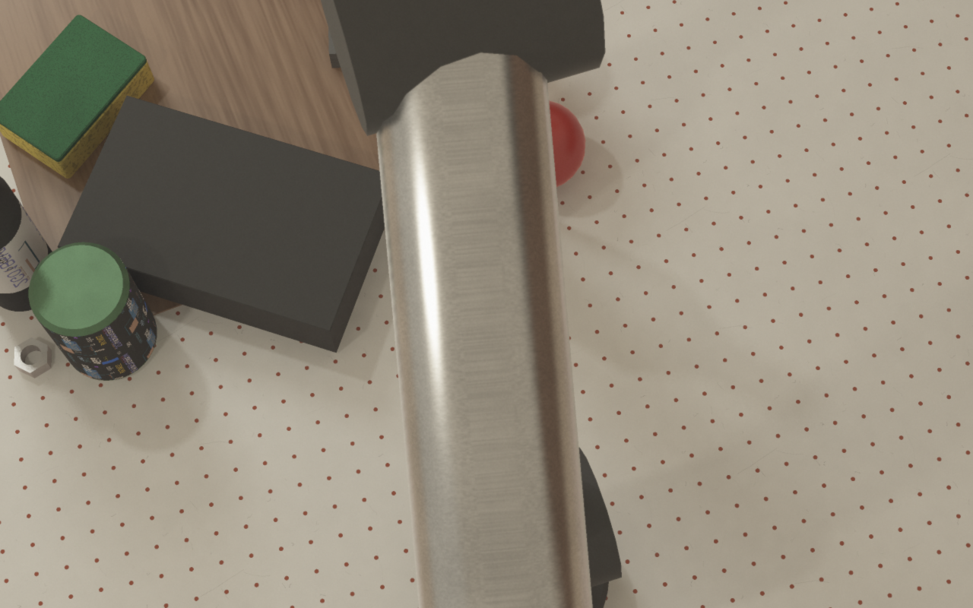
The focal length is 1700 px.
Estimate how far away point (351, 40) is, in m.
0.64
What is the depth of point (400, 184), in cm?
66.3
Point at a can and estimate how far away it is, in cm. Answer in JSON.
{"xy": [93, 311], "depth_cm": 123.1}
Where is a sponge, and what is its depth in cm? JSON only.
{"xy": [73, 96], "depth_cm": 137.6}
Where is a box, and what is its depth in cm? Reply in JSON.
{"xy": [232, 221], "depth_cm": 132.1}
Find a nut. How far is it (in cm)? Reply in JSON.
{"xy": [29, 348], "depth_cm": 133.3}
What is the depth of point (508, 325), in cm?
65.3
